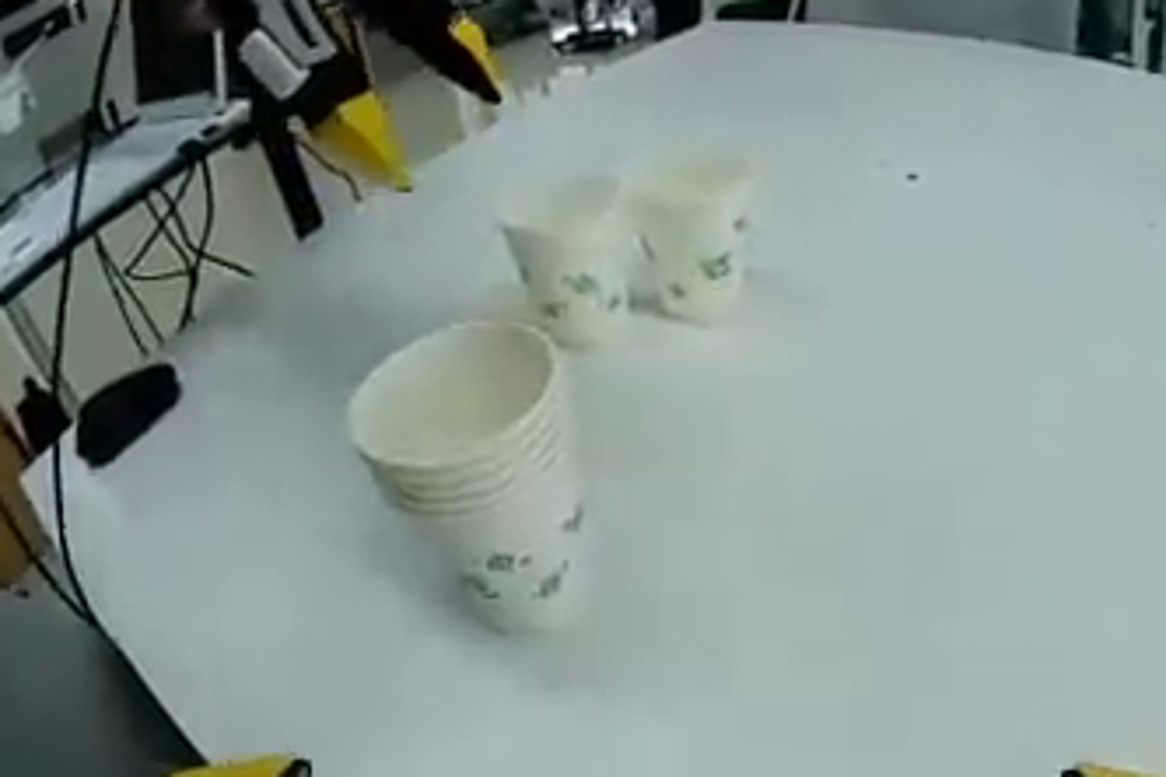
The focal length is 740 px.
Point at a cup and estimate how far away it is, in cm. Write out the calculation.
Position in the image: (695, 201)
Endpoints: (642, 238), (744, 238)
Size in the image = 744 - 642 = 102 px
Physical size ≈ 5.6 cm
Depth = focal length · physical size / size in the image = 740 · 5.6 / 102 = 40.6 cm
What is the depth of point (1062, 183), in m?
0.545
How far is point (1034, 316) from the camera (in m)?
0.406
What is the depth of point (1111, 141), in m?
0.623
